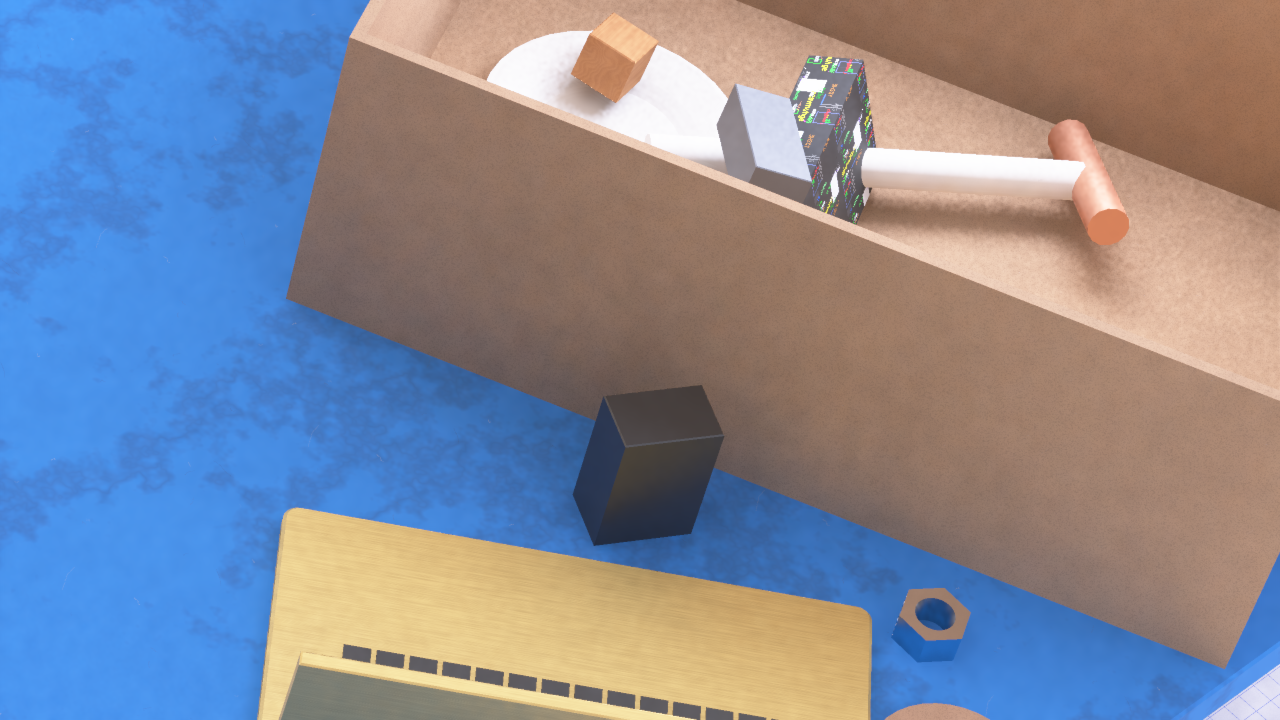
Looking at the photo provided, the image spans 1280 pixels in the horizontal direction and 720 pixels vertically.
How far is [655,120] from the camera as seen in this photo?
3285mm

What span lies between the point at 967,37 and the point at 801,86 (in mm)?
173

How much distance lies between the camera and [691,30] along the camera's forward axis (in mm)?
3354

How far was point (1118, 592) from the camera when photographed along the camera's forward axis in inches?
120.82

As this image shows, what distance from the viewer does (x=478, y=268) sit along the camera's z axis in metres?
3.056

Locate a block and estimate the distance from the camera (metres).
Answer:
(763, 143), 3.120 metres

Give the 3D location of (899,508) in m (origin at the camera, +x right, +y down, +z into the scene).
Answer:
(0.153, 0.088, 3.079)

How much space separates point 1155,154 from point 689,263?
476 millimetres

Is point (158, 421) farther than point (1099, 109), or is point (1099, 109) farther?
point (1099, 109)

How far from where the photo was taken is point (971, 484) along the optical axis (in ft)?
9.998

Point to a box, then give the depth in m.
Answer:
[647,464], 2.998 m

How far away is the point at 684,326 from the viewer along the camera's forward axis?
303.5 centimetres

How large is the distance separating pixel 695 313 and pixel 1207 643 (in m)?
0.362

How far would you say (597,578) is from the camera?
3.010 metres

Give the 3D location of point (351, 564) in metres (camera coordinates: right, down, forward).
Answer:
(-0.164, 0.117, 2.977)

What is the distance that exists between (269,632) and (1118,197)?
2.160 ft

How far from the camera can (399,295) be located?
3091 millimetres

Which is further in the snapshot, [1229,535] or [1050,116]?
[1050,116]
